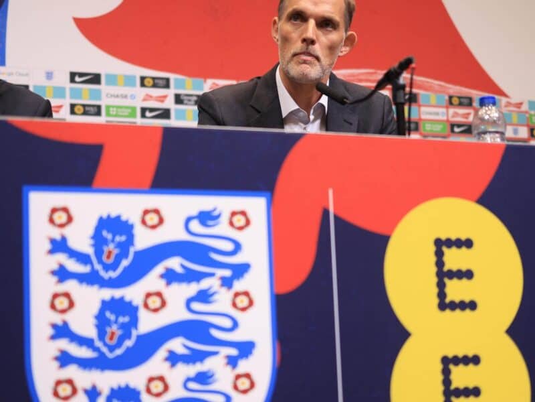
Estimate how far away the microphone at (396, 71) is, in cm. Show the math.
Edges: (375, 90), (413, 57)
Real size parallel to the image plane ≈ 8.8 cm
Apparent size = sqrt((413 - 375)^2 + (90 - 57)^2) = 50 px
Focal length ≈ 2070 px
Distance = focal length * real size / apparent size = 2070 * 8.8 / 50 = 364.3 cm
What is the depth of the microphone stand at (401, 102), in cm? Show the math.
Edges: (401, 76), (401, 135)
Real size parallel to the image plane ≈ 10.4 cm
Apparent size = 135 - 76 = 59 px
Distance = focal length * real size / apparent size = 2070 * 10.4 / 59 = 364.9 cm
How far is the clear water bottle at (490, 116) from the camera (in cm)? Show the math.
Edges: (488, 95), (488, 142)
Real size parallel to the image plane ≈ 10.1 cm
Apparent size = 142 - 95 = 47 px
Distance = focal length * real size / apparent size = 2070 * 10.1 / 47 = 444.8 cm
